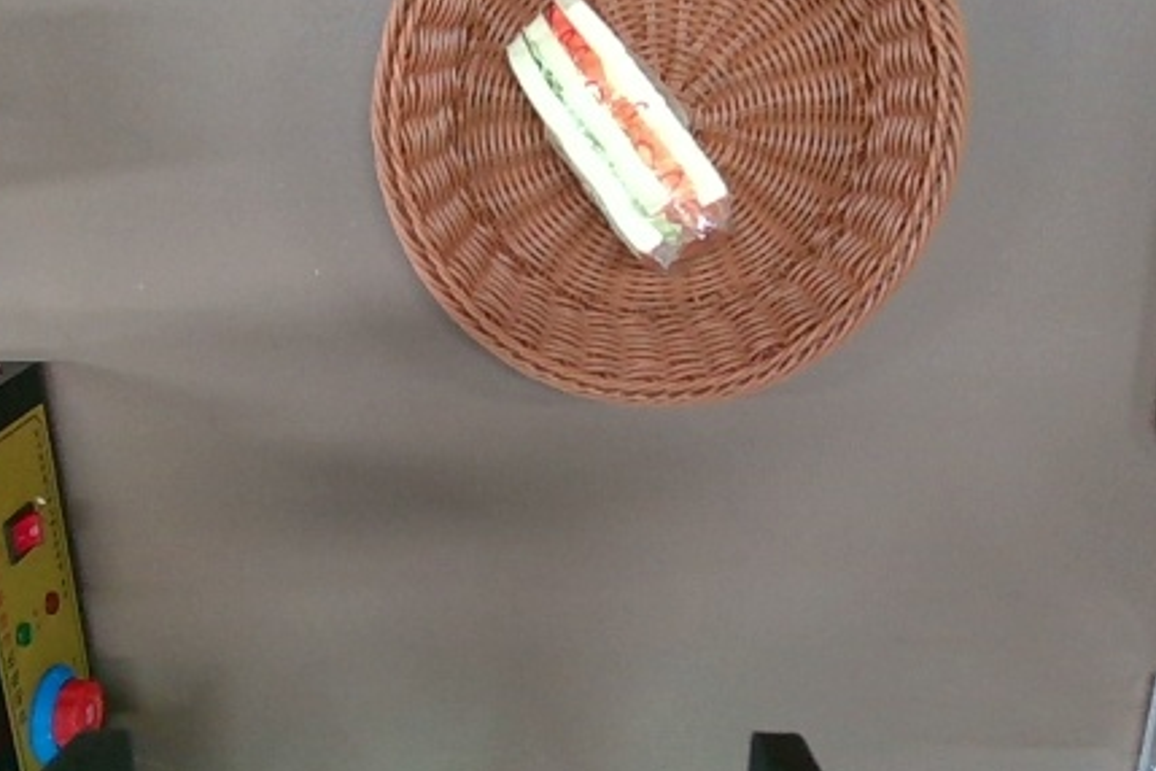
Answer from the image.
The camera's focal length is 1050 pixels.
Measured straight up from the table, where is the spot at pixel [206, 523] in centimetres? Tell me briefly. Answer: The spot at pixel [206, 523] is 0.0 centimetres above the table.
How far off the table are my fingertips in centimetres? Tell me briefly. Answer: To bring its tips level with the table, the hand must descend 45.5 centimetres.
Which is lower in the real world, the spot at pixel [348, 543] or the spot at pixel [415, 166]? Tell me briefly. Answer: The one that's lower is the spot at pixel [348, 543].
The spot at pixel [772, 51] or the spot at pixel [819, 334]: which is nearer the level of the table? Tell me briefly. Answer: The one that's lower is the spot at pixel [772, 51].
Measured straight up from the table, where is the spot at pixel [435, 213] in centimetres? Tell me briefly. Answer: Relative to the table, the height of the spot at pixel [435, 213] is 4.0 centimetres.
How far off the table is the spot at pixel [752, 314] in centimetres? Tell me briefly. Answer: The spot at pixel [752, 314] is 2.5 centimetres above the table.
